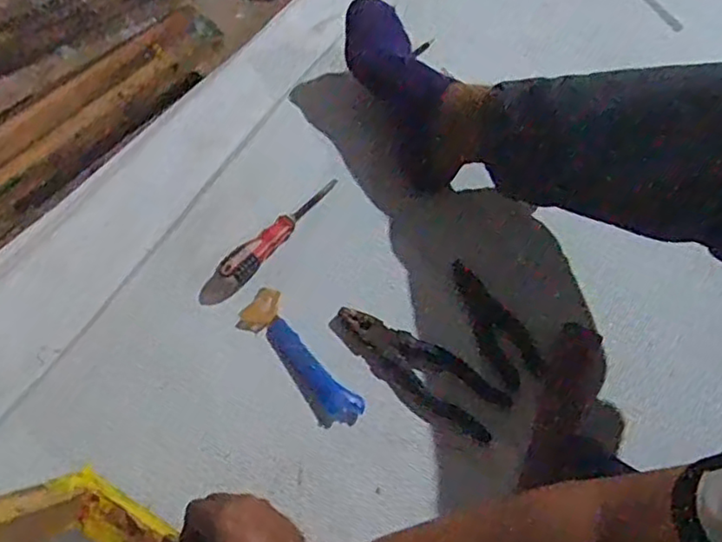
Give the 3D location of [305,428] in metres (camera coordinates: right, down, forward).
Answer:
(-0.055, 0.158, 0.645)

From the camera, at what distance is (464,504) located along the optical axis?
606mm

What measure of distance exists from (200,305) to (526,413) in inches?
14.17

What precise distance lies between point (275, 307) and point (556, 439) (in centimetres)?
31.4

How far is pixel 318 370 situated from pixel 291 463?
0.311 feet

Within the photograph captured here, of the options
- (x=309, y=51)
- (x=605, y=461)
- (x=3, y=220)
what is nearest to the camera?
(x=605, y=461)

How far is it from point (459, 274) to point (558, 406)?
6.69 inches

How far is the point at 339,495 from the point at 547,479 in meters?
0.197

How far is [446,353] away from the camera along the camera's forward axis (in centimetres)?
65.2

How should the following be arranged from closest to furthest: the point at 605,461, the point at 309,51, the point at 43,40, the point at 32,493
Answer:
the point at 32,493 < the point at 605,461 < the point at 43,40 < the point at 309,51

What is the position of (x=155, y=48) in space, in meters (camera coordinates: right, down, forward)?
(-0.253, -0.275, 0.793)

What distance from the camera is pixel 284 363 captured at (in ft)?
2.186

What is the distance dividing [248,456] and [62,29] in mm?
493

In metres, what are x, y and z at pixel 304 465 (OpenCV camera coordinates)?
(-0.056, 0.192, 0.635)

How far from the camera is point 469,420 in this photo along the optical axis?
0.632 meters

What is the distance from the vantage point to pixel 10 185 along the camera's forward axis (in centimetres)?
76.1

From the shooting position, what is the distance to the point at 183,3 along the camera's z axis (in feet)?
2.663

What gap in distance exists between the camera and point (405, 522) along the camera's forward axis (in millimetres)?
606

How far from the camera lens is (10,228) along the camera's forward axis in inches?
31.06

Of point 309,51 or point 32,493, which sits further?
point 309,51

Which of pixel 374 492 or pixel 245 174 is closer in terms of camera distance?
pixel 374 492

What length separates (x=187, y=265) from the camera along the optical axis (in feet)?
2.386

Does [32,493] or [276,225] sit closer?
[32,493]
